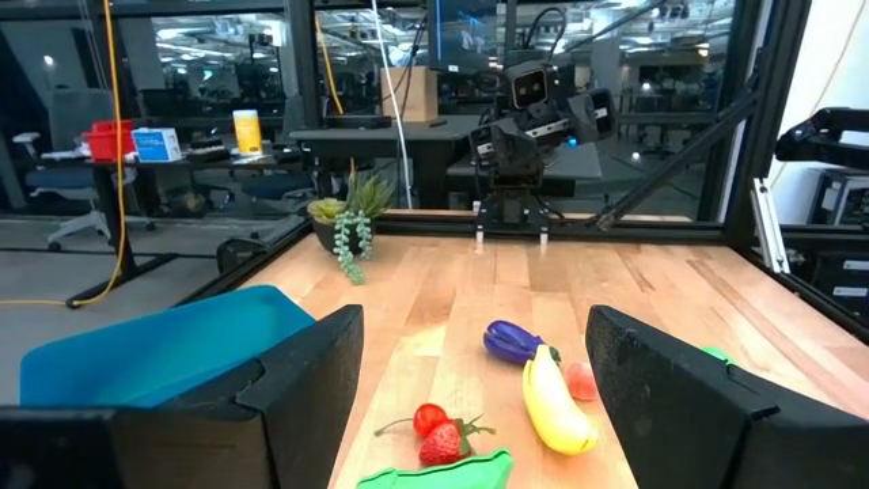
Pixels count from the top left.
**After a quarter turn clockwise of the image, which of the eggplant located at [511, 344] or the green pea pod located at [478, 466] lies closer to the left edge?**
The green pea pod

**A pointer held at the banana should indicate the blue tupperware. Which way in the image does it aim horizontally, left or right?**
Left

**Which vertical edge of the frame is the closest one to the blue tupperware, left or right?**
Left

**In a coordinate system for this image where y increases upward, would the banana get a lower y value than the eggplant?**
Yes

